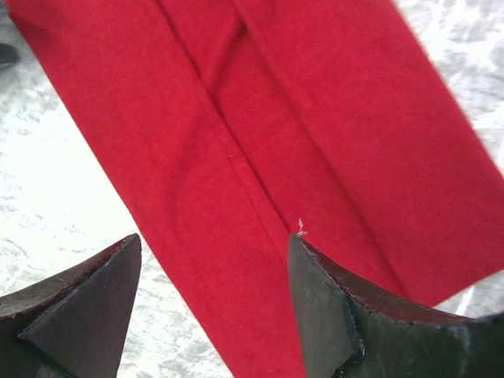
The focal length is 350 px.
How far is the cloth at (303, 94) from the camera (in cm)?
27.9
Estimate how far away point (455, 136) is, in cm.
27.0
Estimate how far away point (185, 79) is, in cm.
28.1
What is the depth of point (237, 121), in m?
0.283
